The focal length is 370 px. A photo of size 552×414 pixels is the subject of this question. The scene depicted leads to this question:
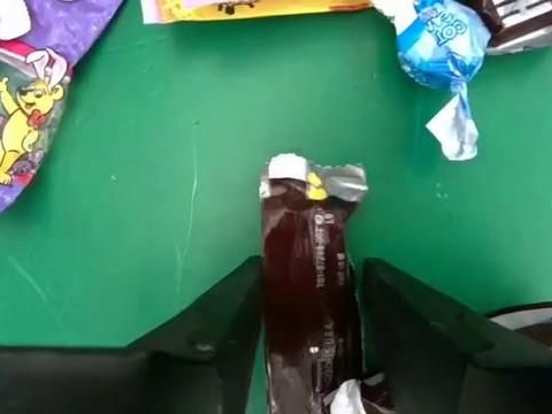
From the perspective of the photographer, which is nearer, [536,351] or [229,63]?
[536,351]

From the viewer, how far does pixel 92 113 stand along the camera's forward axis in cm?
11.4

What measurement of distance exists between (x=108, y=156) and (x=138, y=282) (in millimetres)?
40

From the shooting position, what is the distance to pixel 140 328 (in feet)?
0.365

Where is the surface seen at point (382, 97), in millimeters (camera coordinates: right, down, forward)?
(31, -32, 108)

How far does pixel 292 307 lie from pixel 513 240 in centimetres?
6.6

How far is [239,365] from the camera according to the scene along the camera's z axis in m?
0.071

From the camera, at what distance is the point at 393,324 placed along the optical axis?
0.084 meters

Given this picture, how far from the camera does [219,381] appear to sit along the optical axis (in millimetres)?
56

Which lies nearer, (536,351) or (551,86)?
(536,351)

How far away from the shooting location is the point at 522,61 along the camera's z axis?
0.106m

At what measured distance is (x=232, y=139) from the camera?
11.1 centimetres

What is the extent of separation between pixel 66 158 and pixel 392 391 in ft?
0.370

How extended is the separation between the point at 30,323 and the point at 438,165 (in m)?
0.133

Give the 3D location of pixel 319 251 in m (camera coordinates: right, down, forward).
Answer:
(0.011, 0.011, 0.091)

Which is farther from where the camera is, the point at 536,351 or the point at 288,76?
the point at 288,76

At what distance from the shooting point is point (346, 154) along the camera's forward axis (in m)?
0.109
